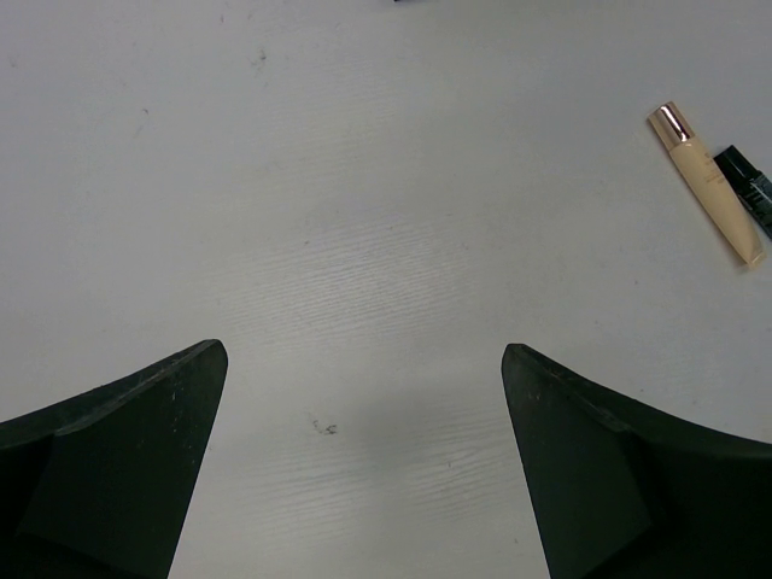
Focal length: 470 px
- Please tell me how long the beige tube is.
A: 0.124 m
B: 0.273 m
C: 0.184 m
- A
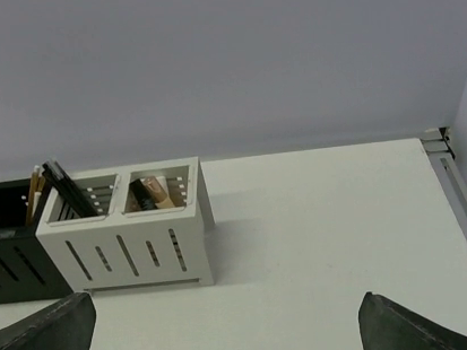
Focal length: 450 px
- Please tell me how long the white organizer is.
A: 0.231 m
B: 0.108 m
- A
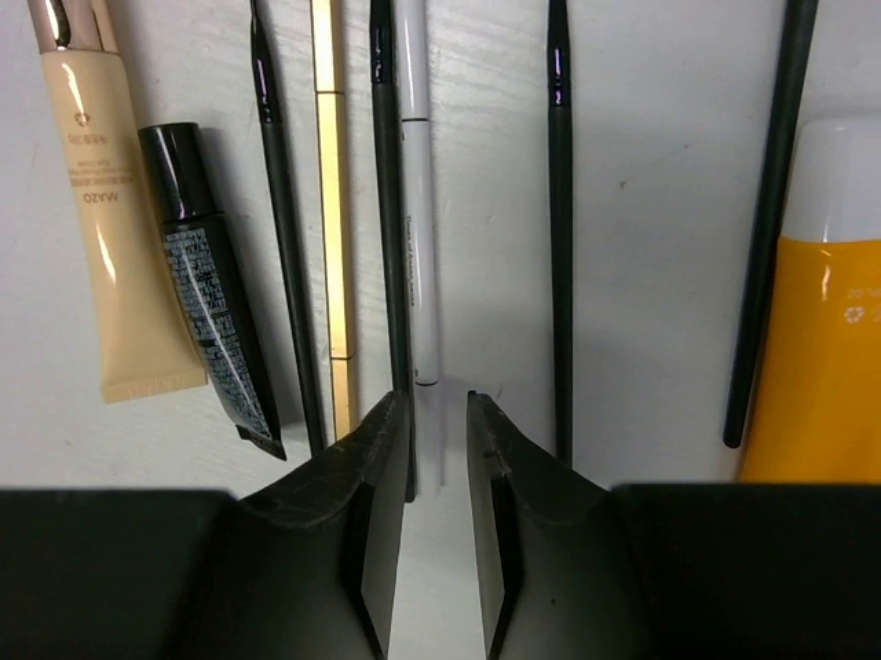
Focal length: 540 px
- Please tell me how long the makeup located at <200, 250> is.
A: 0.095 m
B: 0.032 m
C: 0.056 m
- A
